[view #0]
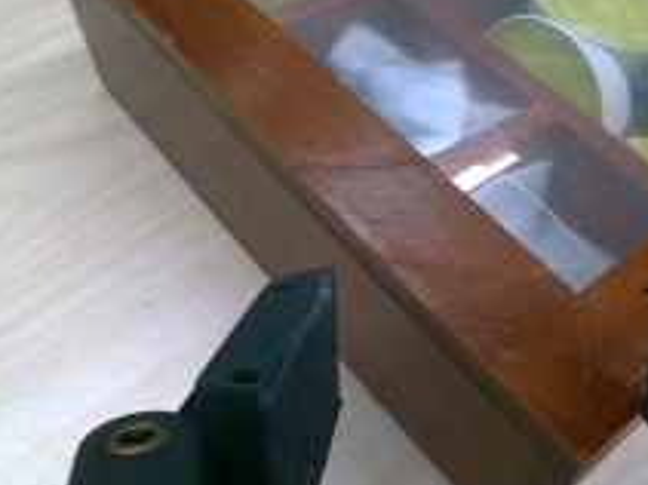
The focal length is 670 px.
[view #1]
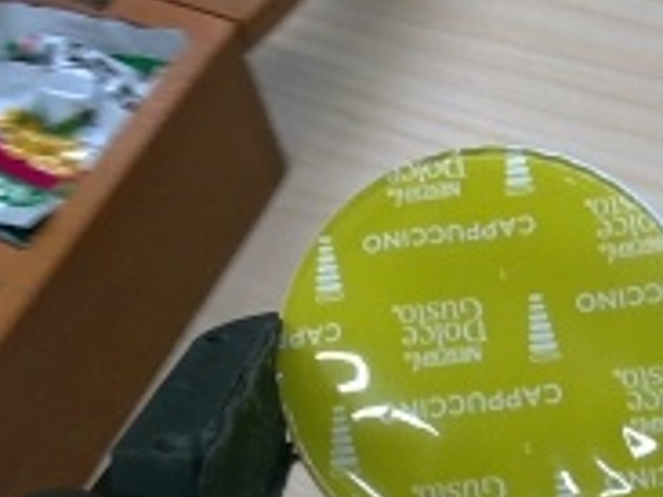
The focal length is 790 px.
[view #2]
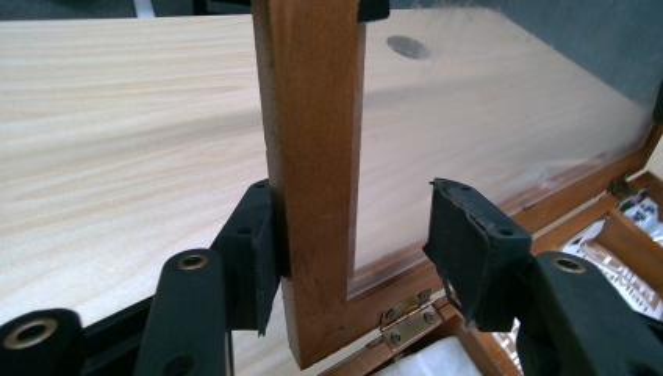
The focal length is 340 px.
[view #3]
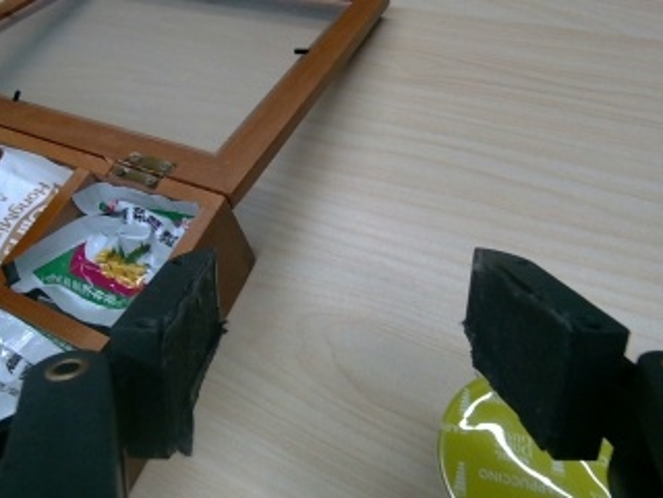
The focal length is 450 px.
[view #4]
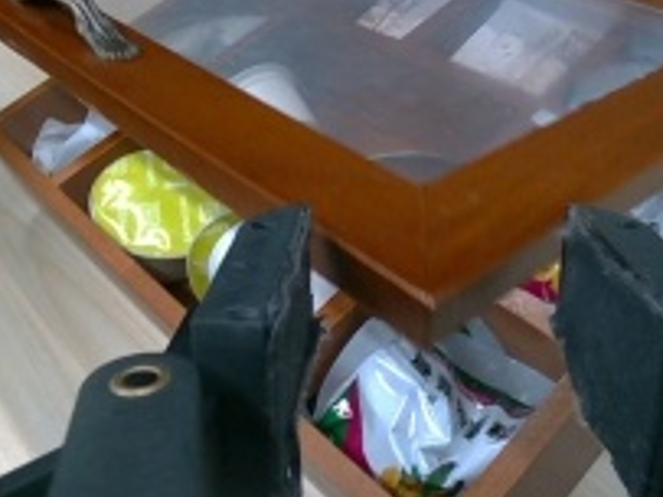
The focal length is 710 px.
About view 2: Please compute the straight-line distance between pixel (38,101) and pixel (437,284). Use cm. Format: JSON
{"estimate_cm": 25.5}
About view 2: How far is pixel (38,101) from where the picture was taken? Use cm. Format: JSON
{"estimate_cm": 21.1}
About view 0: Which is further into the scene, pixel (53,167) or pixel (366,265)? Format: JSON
{"estimate": "pixel (53,167)"}
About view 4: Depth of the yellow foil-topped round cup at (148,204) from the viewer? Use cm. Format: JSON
{"estimate_cm": 26.0}
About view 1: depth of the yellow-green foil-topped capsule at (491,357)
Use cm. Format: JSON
{"estimate_cm": 8.7}
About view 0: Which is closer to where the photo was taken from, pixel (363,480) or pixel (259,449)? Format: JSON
{"estimate": "pixel (259,449)"}
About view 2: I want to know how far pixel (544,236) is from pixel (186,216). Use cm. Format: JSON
{"estimate_cm": 18.3}
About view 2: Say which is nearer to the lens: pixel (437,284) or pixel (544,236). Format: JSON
{"estimate": "pixel (437,284)"}
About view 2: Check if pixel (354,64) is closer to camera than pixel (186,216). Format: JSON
{"estimate": true}
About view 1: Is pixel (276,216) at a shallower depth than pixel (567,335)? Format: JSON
{"estimate": false}
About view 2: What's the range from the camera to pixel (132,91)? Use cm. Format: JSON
{"estimate_cm": 23.5}
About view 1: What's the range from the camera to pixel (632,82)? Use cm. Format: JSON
{"estimate_cm": 20.9}
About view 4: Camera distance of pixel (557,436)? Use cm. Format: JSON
{"estimate_cm": 16.0}
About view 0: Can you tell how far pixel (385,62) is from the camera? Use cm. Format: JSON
{"estimate_cm": 16.7}
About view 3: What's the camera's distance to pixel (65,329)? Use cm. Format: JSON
{"estimate_cm": 14.6}
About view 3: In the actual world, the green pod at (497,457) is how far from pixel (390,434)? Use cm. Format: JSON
{"estimate_cm": 4.7}
